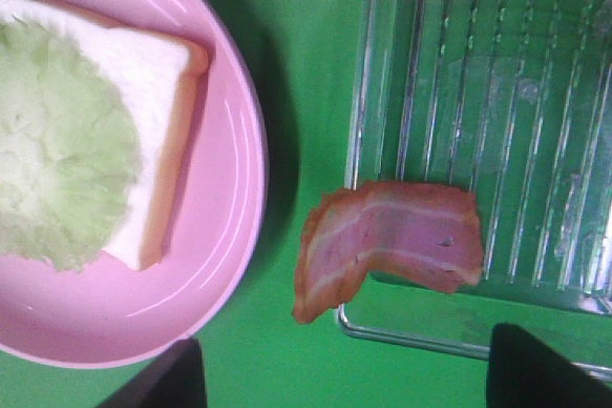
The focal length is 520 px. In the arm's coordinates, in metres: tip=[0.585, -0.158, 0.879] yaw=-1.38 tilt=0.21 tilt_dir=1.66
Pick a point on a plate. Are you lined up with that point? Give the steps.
Plate: pixel (106, 315)
Spot straight below the gripper: (387, 216)
Error right in the picture ≈ -0.144 m
Error up in the picture ≈ -0.066 m
Picture right, in the arm's axes = (cos(yaw), sin(yaw)) = (cos(-1.38), sin(-1.38)) = (0.190, -0.982)
Picture up, in the arm's axes = (-sin(yaw), cos(yaw)) = (0.982, 0.190)
Move = error right × picture right + error up × picture up = -0.144 × (0.190, -0.982) + (-0.066) × (0.982, 0.190) = (-0.092, 0.129) m
Goal = tip + move = (0.585, -0.158) + (-0.092, 0.129) = (0.493, -0.029) m
Distance to move = √((-0.092)² + 0.129²) = 0.158 m
Lined up (within 0.02 m)? 0.158 ≥ 0.02, so no
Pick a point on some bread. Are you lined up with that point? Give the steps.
Bread: pixel (154, 68)
Spot straight below the gripper: (387, 216)
Error right in the picture ≈ -0.100 m
Error up in the picture ≈ 0.059 m
Picture right, in the arm's axes = (cos(yaw), sin(yaw)) = (cos(-1.38), sin(-1.38)) = (0.190, -0.982)
Picture up, in the arm's axes = (-sin(yaw), cos(yaw)) = (0.982, 0.190)
Move = error right × picture right + error up × picture up = -0.100 × (0.190, -0.982) + 0.059 × (0.982, 0.190) = (0.039, 0.109) m
Goal = tip + move = (0.585, -0.158) + (0.039, 0.109) = (0.624, -0.049) m
Distance to move = √(0.039² + 0.109²) = 0.116 m
Lined up (within 0.02 m)? 0.116 ≥ 0.02, so no
